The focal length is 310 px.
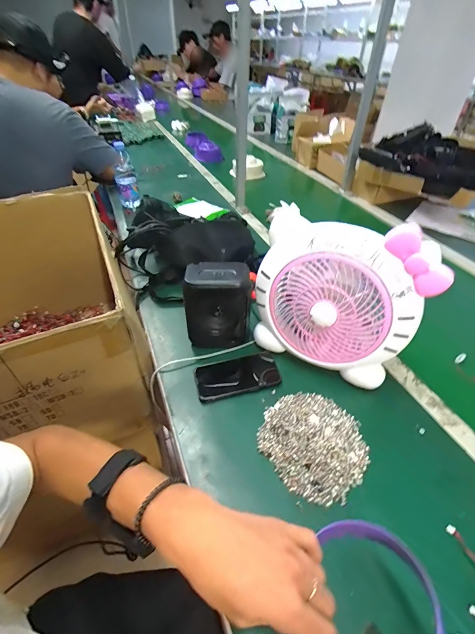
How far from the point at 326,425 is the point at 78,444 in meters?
0.335

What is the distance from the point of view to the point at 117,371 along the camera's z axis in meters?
0.532

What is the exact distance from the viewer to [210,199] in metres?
1.176

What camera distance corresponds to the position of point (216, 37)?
212.8cm

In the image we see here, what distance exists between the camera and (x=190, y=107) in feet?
7.125

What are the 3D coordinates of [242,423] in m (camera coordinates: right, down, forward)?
(0.008, 0.169, 0.493)

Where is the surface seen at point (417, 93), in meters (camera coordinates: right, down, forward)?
(1.212, -1.502, 2.120)

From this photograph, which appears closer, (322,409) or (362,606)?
(362,606)

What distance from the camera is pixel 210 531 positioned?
10.43 inches

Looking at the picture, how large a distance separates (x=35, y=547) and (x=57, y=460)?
0.418m

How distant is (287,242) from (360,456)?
33.4 cm

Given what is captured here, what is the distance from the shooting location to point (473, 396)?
93.8 cm

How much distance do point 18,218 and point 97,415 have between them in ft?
1.854

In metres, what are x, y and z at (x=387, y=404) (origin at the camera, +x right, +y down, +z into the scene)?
(0.254, 0.147, 0.525)

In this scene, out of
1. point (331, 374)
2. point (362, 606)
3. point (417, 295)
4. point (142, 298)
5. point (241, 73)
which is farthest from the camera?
point (241, 73)

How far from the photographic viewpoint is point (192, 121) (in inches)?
85.06

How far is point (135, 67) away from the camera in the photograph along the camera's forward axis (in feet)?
5.999

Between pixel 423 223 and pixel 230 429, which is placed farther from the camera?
pixel 423 223

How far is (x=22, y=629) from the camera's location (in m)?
0.386

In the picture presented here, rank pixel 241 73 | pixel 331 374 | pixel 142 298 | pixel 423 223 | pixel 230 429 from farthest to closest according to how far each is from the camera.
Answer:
pixel 423 223 → pixel 241 73 → pixel 142 298 → pixel 331 374 → pixel 230 429

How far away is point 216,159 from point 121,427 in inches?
46.67

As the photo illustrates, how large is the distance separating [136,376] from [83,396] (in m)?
0.090

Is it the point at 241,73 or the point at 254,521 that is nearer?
the point at 254,521
